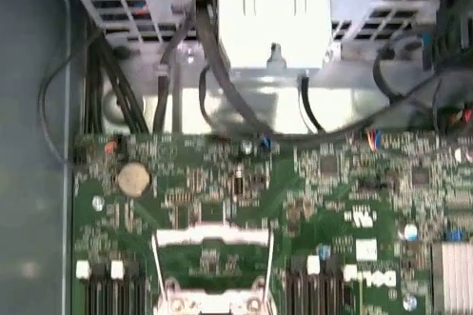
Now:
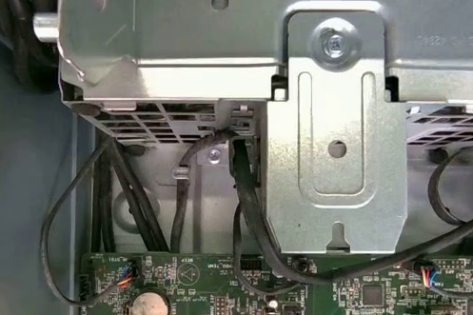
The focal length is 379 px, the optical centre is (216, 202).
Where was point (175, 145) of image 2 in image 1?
[156, 45]
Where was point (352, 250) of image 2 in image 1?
[288, 64]
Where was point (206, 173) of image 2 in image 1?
[184, 71]
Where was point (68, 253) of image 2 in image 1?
[62, 128]
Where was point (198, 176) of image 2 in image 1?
[177, 74]
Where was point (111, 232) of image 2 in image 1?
[101, 122]
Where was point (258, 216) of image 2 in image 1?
[214, 46]
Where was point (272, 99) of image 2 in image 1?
out of view
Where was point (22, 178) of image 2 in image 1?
[24, 34]
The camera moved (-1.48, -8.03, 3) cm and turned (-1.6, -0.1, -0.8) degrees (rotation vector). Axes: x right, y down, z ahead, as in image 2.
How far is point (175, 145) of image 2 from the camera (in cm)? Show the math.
Same point in image 1: (156, 45)
Lens distortion: small
Without the rotation = (156, 45) rotated by (1.6, 0.1, 0.8) degrees = (158, 32)
Shift in y = 32 − 145 = -113 px
Pixels from centre = 32 − 202 = -170 px
Depth = (focal length × move down − pixels from centre × move ahead) / shift = (379 × (-8.03) − (-170) × 3) / (-113) = (-3043.37 − (-510)) / (-113) = -2533.37 / (-113) = 22.4 cm
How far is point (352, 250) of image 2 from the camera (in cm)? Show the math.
Same point in image 1: (288, 64)
Lens distortion: small
Without the rotation = (288, 64) rotated by (1.6, 0.1, 0.8) degrees = (291, 53)
Shift in y = 53 − 250 = -197 px
Pixels from centre = 53 − 202 = -149 px
Depth = (focal length × move down − pixels from centre × move ahead) / shift = (379 × (-8.03) − (-149) × 3) / (-197) = (-3043.37 − (-447)) / (-197) = -2596.37 / (-197) = 13.2 cm
